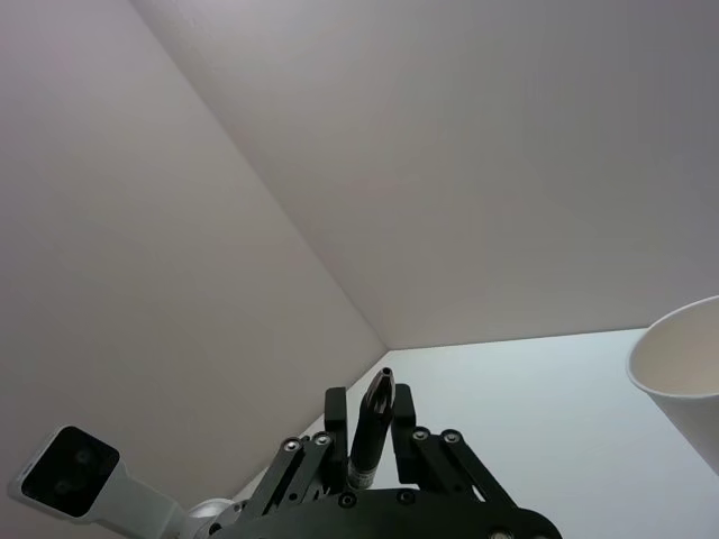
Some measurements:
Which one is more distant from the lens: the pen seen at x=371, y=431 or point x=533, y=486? point x=533, y=486
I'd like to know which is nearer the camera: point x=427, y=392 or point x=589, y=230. point x=589, y=230
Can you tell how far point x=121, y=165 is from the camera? 732 millimeters
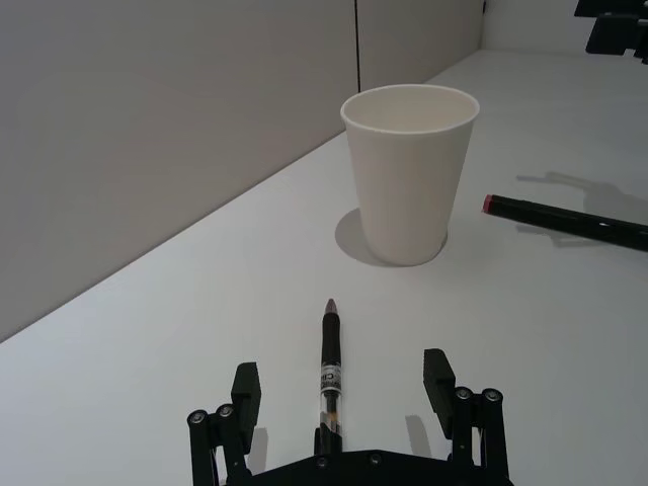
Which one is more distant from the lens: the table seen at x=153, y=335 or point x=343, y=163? point x=343, y=163
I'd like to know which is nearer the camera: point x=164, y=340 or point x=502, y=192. point x=164, y=340
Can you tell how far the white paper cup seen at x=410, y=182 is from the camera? 244 millimeters
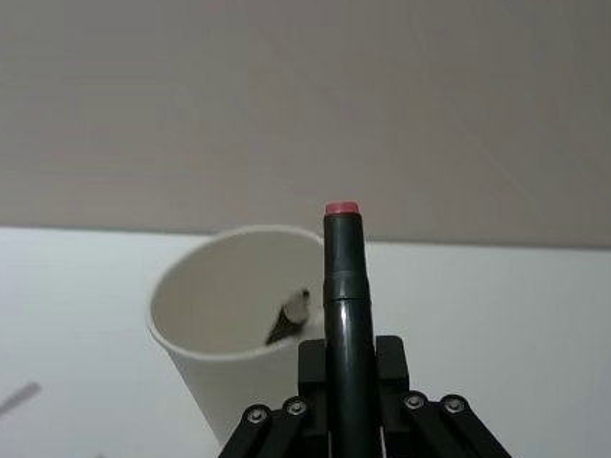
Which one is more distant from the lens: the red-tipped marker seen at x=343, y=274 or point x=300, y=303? point x=300, y=303
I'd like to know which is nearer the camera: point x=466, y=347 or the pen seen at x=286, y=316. the pen seen at x=286, y=316
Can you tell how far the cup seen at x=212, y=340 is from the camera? 292 millimeters
